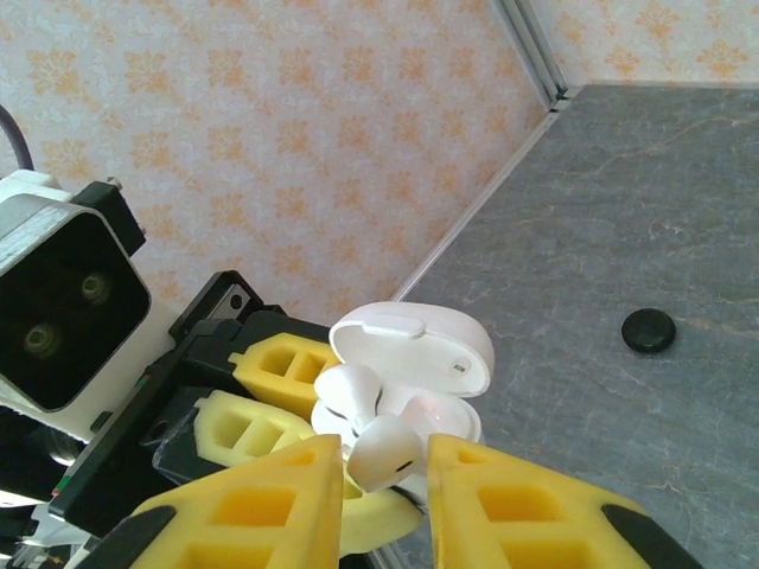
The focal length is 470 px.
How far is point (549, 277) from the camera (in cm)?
60.4
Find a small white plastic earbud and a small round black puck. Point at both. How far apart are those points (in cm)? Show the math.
Small white plastic earbud: pixel (388, 451), depth ≈ 10.0 cm
Small round black puck: pixel (649, 331), depth ≈ 46.9 cm
Difference across the image ≈ 27.0 cm
Depth difference = 46.9 - 10.0 = 36.9 cm
Total distance = √(difference across the image² + depth difference²) = √(27.0² + 36.9²) = 45.7 cm
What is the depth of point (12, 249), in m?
0.103
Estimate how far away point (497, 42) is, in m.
0.769
